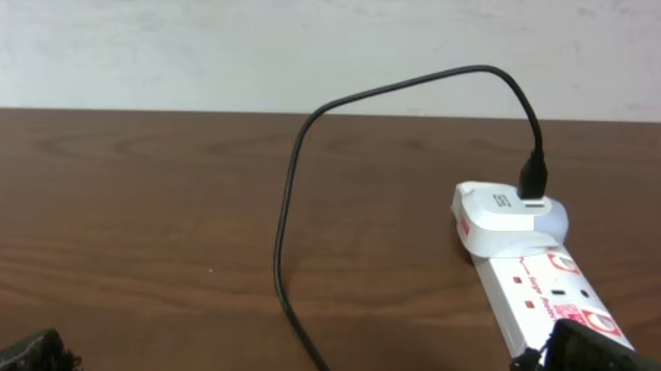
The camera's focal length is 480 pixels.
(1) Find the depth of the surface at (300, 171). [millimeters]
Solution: 475 mm.
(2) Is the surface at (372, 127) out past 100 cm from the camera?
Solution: No.
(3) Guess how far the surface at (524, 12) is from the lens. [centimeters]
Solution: 55.1 cm.
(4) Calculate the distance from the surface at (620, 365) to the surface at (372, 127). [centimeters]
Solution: 49.6 cm.
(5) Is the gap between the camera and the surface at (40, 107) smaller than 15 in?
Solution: No.
